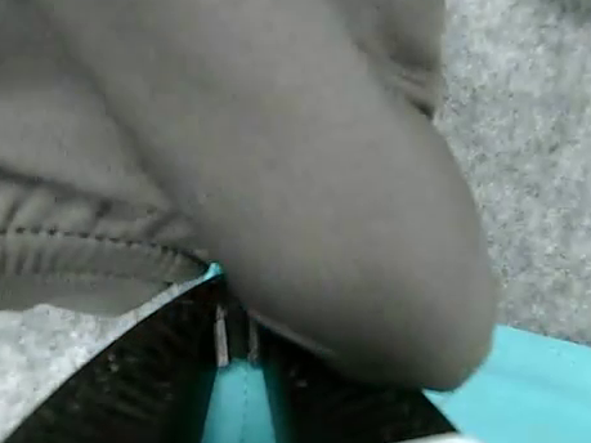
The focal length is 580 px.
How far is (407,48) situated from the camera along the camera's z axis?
0.116 meters

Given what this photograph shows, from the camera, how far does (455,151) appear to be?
0.127m

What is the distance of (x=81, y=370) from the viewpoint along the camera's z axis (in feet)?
0.314

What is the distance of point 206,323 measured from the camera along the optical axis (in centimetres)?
11.2

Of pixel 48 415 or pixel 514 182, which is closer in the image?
pixel 48 415

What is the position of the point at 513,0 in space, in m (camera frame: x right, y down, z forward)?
(0.045, -0.046, 0.123)

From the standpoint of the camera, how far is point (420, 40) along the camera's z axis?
11.5cm

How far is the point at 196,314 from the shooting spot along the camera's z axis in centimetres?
11.3

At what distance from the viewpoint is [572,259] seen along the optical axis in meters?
0.135

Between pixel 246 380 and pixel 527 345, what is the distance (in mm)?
60

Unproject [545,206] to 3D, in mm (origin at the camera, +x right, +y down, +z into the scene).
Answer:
(55, -3, 132)

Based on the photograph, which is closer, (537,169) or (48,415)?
(48,415)

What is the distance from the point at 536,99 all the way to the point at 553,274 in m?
0.039

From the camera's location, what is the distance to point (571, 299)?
136mm

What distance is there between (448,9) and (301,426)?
8.7 cm

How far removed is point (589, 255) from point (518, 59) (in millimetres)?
46

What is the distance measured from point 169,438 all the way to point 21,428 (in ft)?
0.068

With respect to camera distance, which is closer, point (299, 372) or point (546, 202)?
point (299, 372)

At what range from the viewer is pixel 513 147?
0.128 m

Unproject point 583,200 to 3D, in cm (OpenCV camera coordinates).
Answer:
(6.3, -0.5, 13.3)
